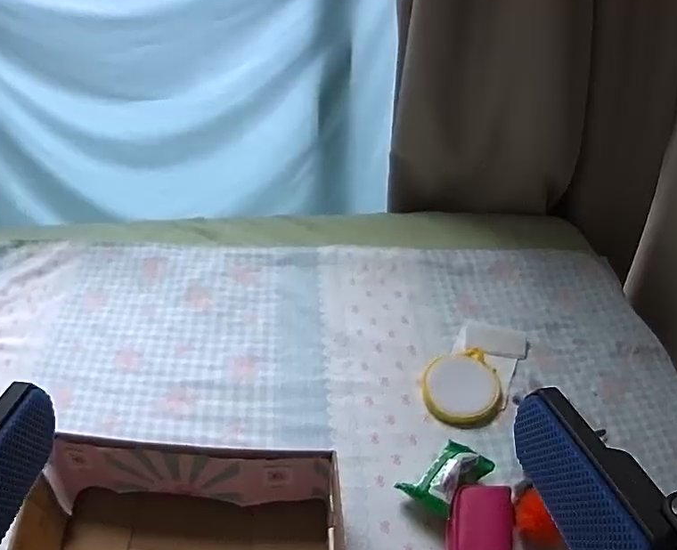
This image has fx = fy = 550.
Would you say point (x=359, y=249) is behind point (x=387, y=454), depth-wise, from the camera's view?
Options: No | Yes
Yes
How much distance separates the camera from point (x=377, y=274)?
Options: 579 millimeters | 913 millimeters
913 millimeters
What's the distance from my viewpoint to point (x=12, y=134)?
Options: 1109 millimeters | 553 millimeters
1109 millimeters
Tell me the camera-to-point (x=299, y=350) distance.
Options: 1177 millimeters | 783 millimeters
783 millimeters
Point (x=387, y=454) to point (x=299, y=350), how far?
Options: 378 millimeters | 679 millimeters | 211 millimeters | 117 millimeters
211 millimeters
